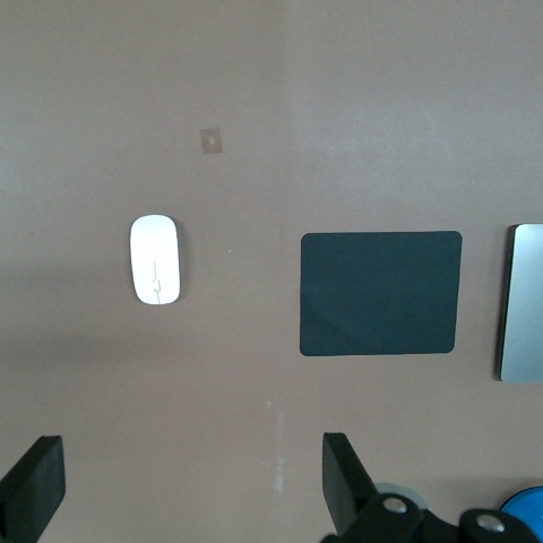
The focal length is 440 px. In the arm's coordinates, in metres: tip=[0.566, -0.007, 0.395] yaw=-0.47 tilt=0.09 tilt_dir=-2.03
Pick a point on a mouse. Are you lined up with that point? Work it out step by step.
Mouse: at (153, 240)
Spot straight below the gripper: (214, 268)
Gap right in the image ≈ -0.075 m
Gap up in the image ≈ 0.039 m
Image right, in the arm's axes = (cos(yaw), sin(yaw)) = (cos(-0.47), sin(-0.47)) = (0.892, -0.453)
Image up, in the arm's axes = (-sin(yaw), cos(yaw)) = (0.453, 0.892)
Move = gap right · image right + gap up · image up = -0.075 · (0.892, -0.453) + 0.039 · (0.453, 0.892) = (-0.049, 0.069) m
Goal = tip + move = (0.566, -0.007) + (-0.049, 0.069) = (0.517, 0.062) m
Distance to move = √((-0.049)² + 0.069²) = 0.085 m
Lined up (within 0.02 m)? 0.085 ≥ 0.02, so no
